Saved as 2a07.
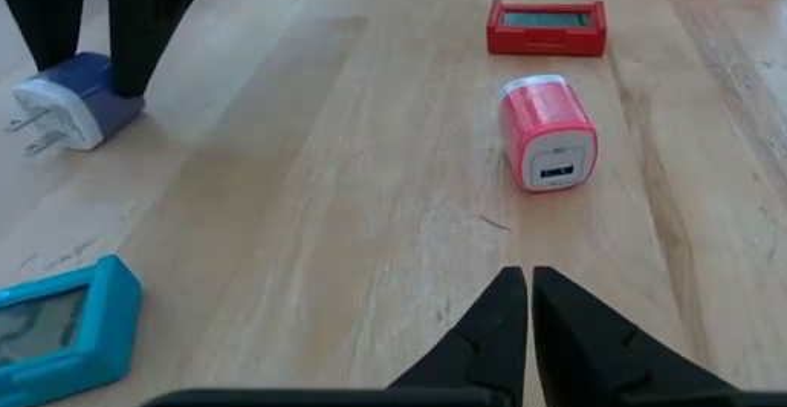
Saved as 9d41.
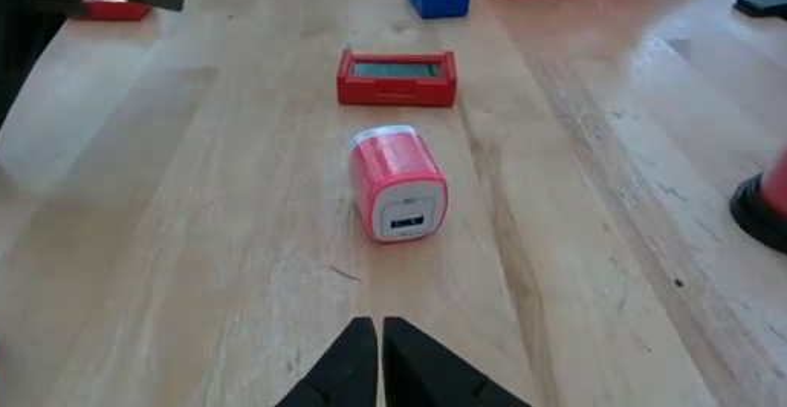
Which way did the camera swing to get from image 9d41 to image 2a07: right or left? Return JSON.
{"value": "left"}
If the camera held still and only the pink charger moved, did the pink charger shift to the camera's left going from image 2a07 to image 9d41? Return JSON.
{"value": "yes"}
